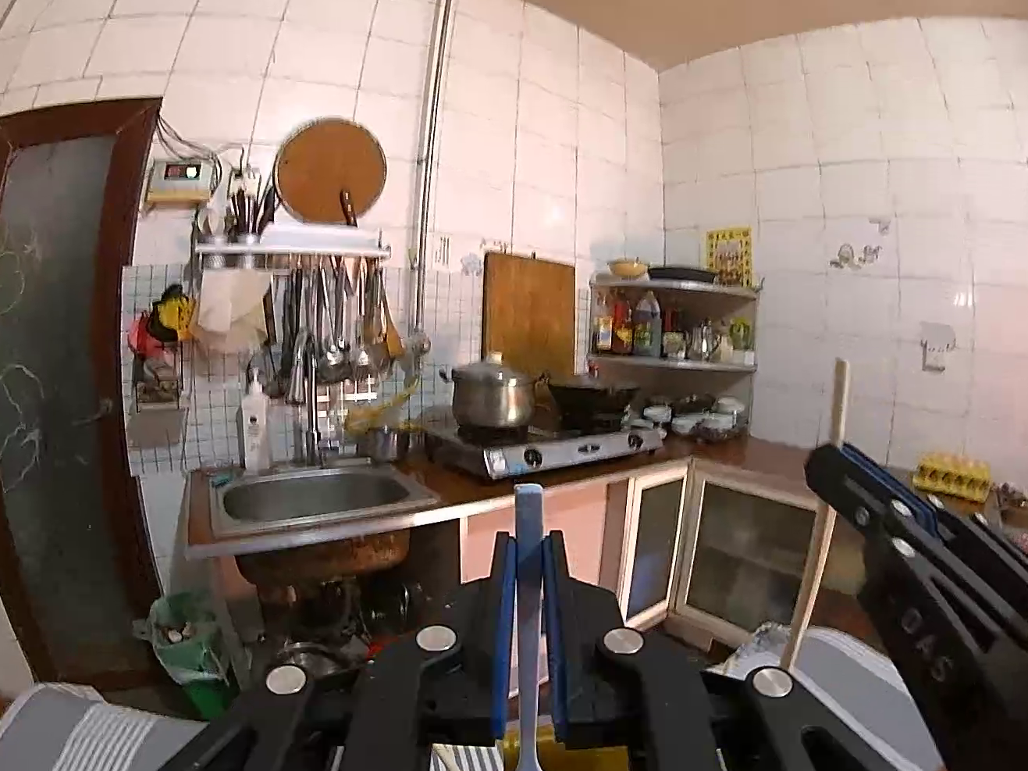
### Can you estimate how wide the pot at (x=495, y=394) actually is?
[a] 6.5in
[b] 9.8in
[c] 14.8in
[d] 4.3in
b

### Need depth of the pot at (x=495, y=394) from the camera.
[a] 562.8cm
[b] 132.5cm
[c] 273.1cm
b

